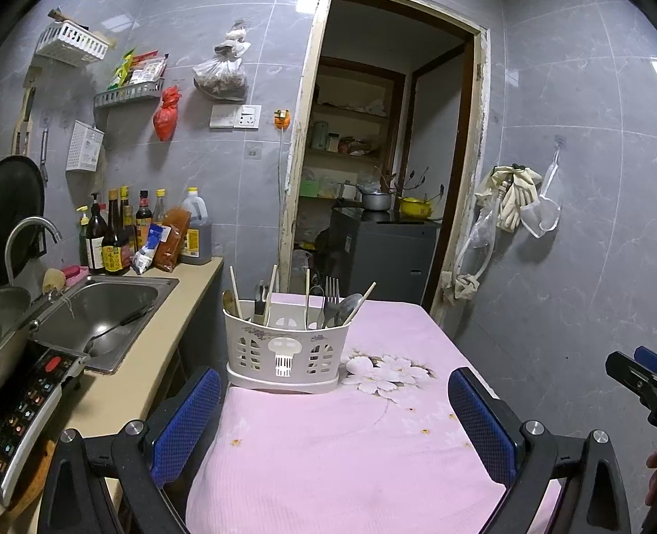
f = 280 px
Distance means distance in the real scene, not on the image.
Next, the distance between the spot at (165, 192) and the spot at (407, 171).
I get 171.3 cm.
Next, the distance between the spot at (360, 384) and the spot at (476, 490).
I get 26.7 cm.
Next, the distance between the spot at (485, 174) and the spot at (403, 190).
I get 105.4 cm.
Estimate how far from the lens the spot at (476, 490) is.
It's roughly 23.2 cm from the lens.
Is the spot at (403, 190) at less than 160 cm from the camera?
Nope
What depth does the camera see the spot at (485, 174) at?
Estimated at 99.8 cm.
